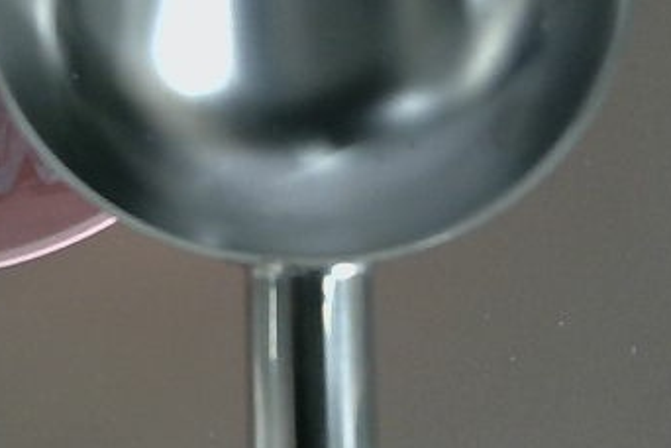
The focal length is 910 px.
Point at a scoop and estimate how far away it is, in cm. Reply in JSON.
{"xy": [301, 77], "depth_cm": 13.9}
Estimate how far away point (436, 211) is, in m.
0.13
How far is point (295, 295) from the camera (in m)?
0.11
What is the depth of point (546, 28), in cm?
14.3
